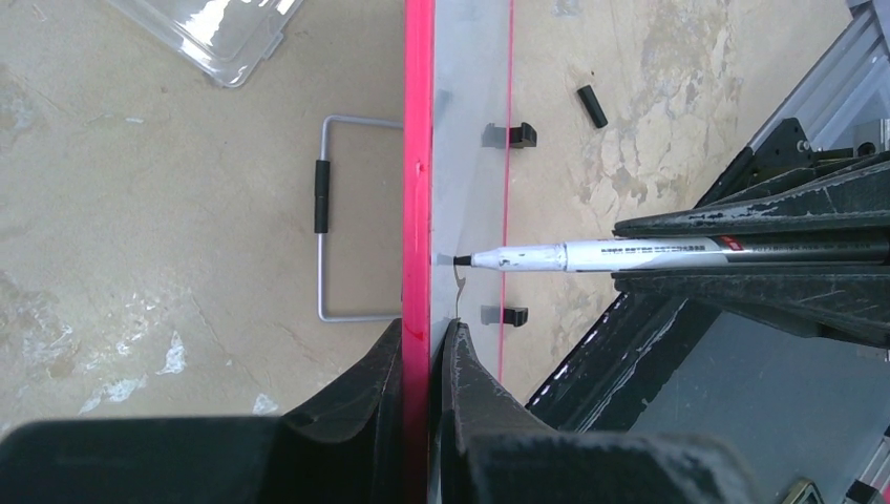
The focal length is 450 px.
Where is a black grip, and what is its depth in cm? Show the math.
Pixel: (322, 165)
Endpoints: (320, 233), (323, 161)
Size in the image = √((323 − 320)² + (233 − 161)²) = 72 px
Real size ≈ 5.2 cm
Depth = focal length × real size / size in the image = 450 × 5.2 / 72 = 32.5 cm
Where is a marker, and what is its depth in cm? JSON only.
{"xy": [857, 247], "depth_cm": 11.2}
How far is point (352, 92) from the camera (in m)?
0.334
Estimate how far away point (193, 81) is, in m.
0.294
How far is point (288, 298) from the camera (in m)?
0.331
